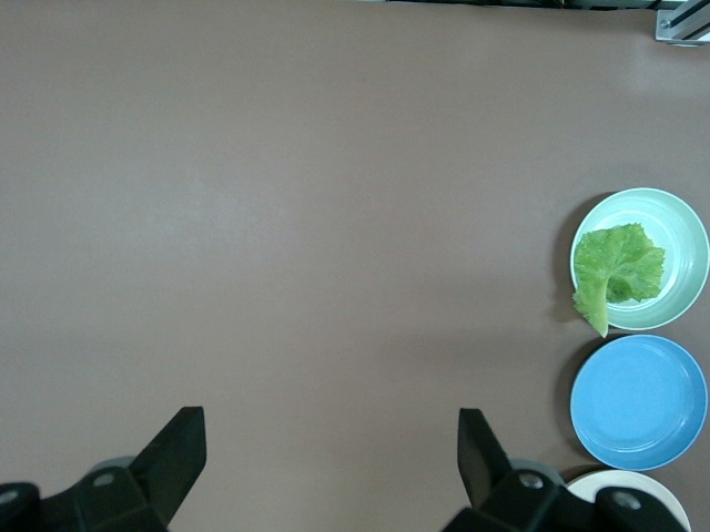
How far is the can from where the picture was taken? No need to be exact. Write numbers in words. can not visible
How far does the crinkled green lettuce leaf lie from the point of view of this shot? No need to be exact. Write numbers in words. sixty centimetres
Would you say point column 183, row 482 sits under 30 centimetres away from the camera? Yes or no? yes
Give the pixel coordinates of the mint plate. column 679, row 235
